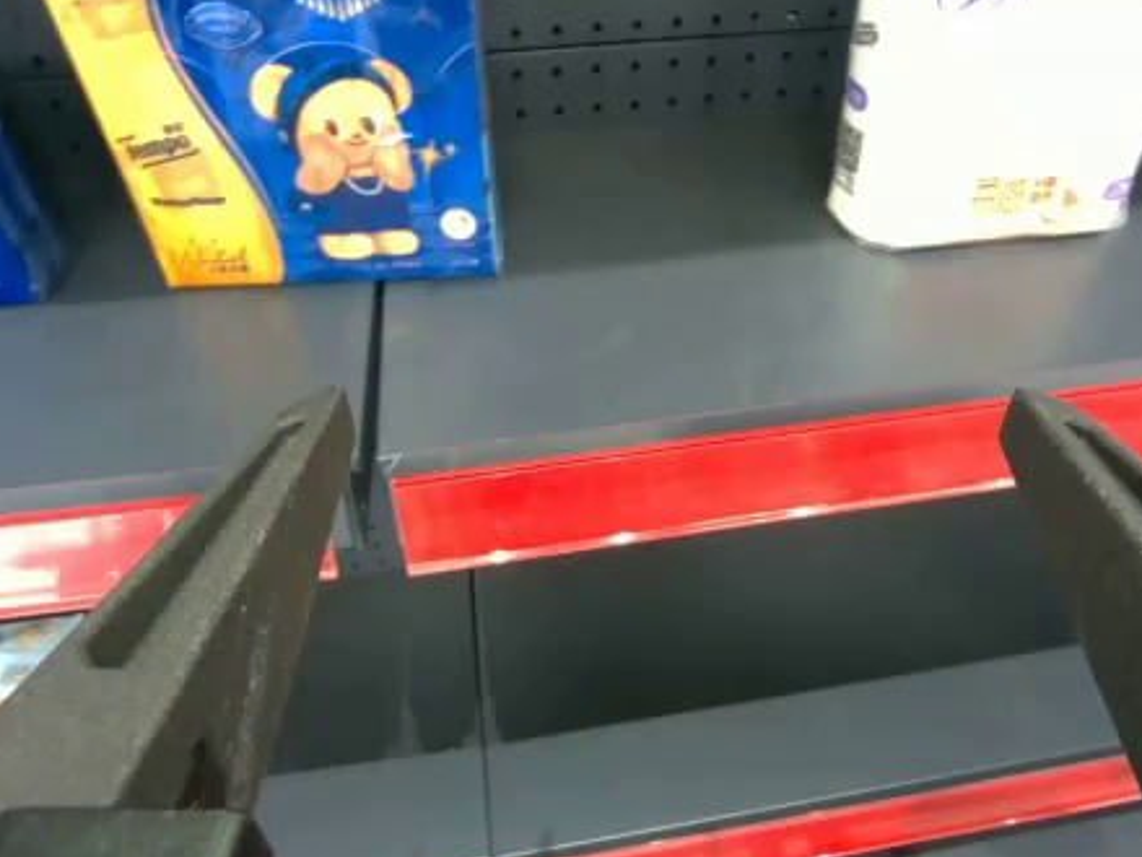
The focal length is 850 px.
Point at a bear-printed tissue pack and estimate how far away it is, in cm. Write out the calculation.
Position in the image: (284, 81)
Edges: (102, 127), (484, 127)
Apparent size = 484 - 102 = 382 px
Real size: about 15.8 cm
Depth = focal length * real size / apparent size = 850 * 15.8 / 382 = 35.2 cm
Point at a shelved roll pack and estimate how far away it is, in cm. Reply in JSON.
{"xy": [1016, 61], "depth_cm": 37.7}
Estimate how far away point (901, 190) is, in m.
0.419
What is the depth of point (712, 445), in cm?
33.0
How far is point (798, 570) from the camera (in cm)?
80.4
